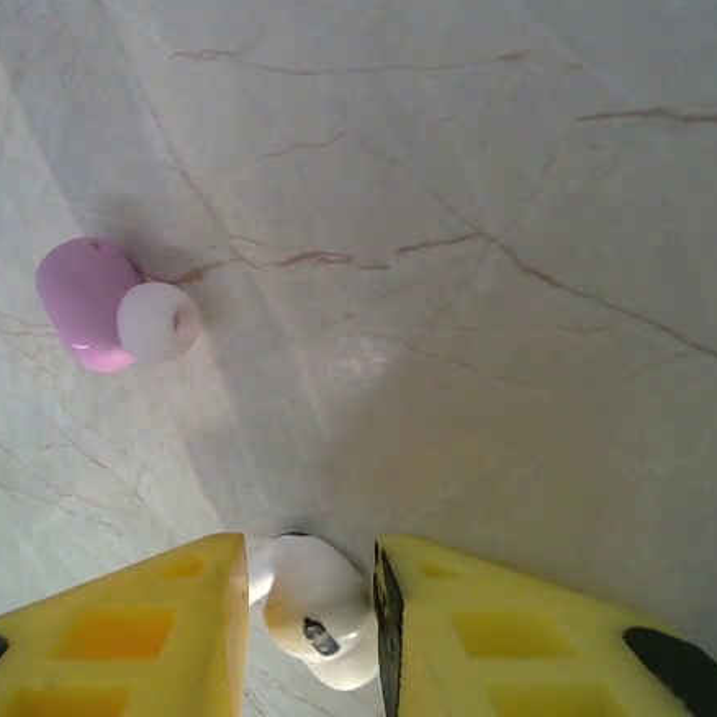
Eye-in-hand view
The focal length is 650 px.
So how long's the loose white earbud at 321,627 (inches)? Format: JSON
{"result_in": 1.0}
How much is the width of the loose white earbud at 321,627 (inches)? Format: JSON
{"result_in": 0.6}
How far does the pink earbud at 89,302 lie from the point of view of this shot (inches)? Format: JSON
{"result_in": 3.8}
